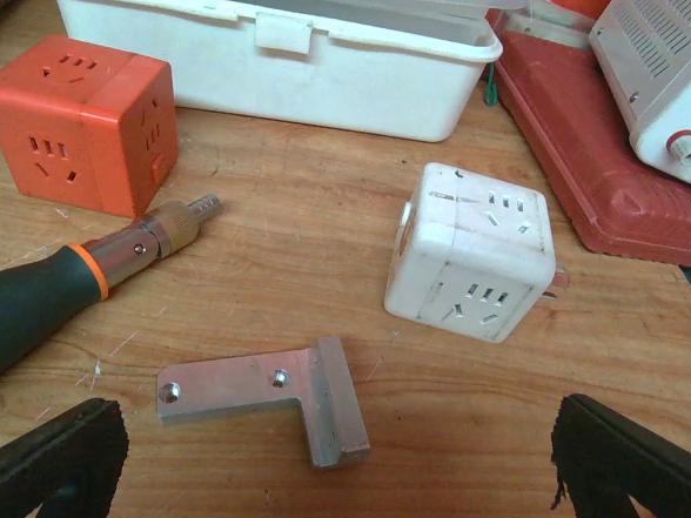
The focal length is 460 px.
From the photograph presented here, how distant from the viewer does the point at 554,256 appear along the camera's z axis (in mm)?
181

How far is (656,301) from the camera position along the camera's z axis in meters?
0.261

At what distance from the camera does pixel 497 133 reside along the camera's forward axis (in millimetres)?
355

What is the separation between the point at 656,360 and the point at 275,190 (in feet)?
0.716

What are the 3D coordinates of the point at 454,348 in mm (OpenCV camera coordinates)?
(50, 41, 212)

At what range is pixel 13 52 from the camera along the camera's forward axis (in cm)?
30.3

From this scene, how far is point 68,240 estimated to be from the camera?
21.0 cm

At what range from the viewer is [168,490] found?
0.149 metres

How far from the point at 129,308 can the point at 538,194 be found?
0.187m

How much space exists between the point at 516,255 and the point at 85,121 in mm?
182

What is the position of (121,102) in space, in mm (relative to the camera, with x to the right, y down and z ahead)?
(-95, -66, 190)

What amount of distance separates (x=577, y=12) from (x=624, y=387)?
368mm

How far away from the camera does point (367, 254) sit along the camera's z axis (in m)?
0.241

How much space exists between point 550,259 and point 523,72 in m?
0.233

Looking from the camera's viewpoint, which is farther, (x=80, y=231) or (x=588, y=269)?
(x=588, y=269)

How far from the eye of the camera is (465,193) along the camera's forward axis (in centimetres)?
19.6

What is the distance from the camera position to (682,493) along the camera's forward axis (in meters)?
0.061

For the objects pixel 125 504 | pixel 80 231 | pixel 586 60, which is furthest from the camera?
pixel 586 60

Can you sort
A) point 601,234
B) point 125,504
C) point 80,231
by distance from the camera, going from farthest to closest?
point 601,234, point 80,231, point 125,504

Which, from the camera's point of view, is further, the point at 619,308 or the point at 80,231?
the point at 619,308

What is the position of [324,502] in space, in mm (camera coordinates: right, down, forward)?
(-7, 84, 157)

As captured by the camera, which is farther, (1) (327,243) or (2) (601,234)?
(2) (601,234)

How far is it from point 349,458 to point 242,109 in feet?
0.747
